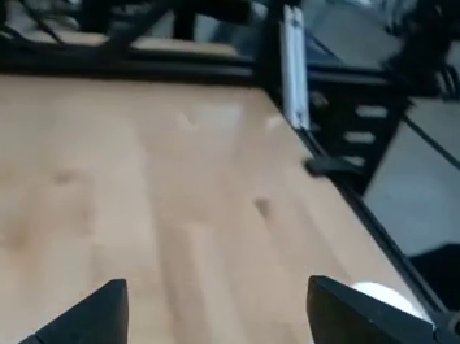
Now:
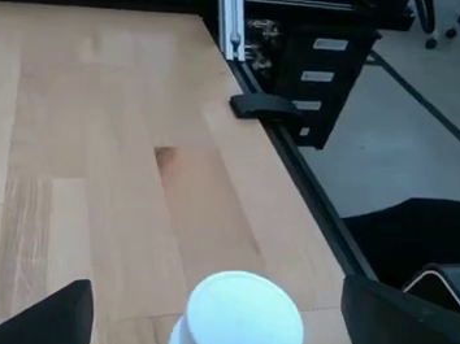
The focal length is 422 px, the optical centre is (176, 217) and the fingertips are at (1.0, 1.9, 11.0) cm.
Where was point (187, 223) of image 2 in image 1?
[291, 257]
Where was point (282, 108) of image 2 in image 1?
[346, 168]
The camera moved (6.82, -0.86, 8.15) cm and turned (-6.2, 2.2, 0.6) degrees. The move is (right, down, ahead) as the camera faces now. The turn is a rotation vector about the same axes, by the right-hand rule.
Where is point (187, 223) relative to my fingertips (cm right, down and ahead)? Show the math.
In image 1: (291, 257)
Lens distortion: small
Corrected for the turn = (291, 257) rotated by (6.2, -2.2, -0.6) degrees = (273, 210)
Disparity in x = 273 - 187 = 86 px
Pixels from centre = 273 - 176 = 97 px
Depth = (focal length · move right - pixels from centre · move ahead) / disparity = (422 · 6.82 - 97 · 8.15) / 86 = (2878.04 - 790.55) / 86 = 2087.49 / 86 = 24.3 cm
Right of the camera = (x - centre x) · depth / focal length = (187 - 176) · 24.3 / 422 = 0.6 cm
Down from the camera = (y - centre y) · depth / focal length = (223 - 217) · 24.3 / 422 = 0.3 cm
Offset = (right, down, depth) - fingertips = (0.6, 0.3, 24.3) - (1.0, 1.9, 11.0) = (-0.4, -1.6, 13.3) cm
Between the fingers? no
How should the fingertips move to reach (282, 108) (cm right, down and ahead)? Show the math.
In image 1: (346, 168)
Lens distortion: small
Corrected for the turn = (346, 168) rotated by (6.2, -2.2, -0.6) degrees = (330, 120)
Disparity in x = 330 - 282 = 48 px
Pixels from centre = 330 - 176 = 154 px
Depth = (focal length · move right - pixels from centre · move ahead) / disparity = (422 · 6.82 - 154 · 8.15) / 48 = (2878.04 - 1255.1) / 48 = 1622.94 / 48 = 33.8 cm
Right of the camera = (x - centre x) · depth / focal length = (282 - 176) · 33.8 / 422 = 8.5 cm
Down from the camera = (y - centre y) · depth / focal length = (108 - 217) · 33.8 / 422 = -8.7 cm
Offset = (right, down, depth) - fingertips = (8.5, -8.7, 33.8) - (1.0, 1.9, 11.0) = (7.5, -10.6, 22.8) cm
Between the fingers? no
